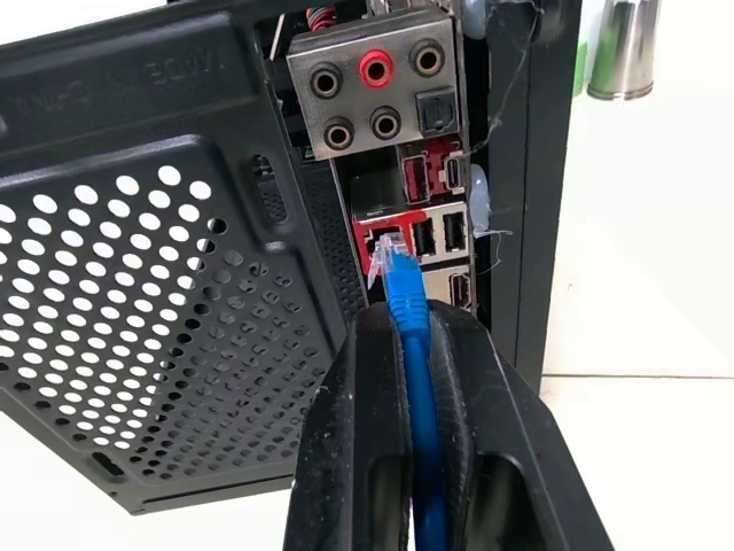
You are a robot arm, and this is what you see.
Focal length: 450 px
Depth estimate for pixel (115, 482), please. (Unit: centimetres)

19.1 centimeters

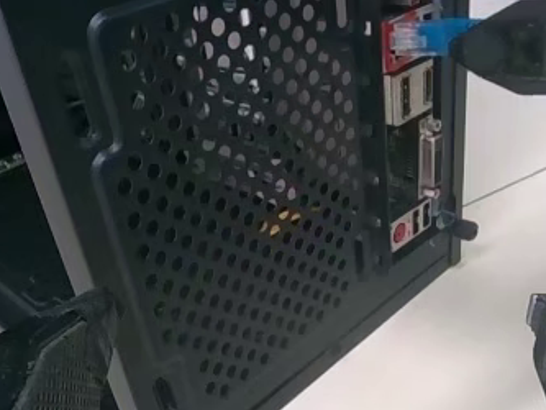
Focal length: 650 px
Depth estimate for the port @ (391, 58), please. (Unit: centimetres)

24.8 centimeters

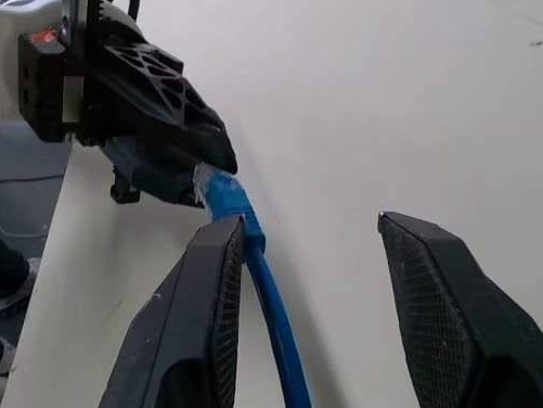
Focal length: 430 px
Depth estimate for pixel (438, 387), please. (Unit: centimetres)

6.9 centimeters

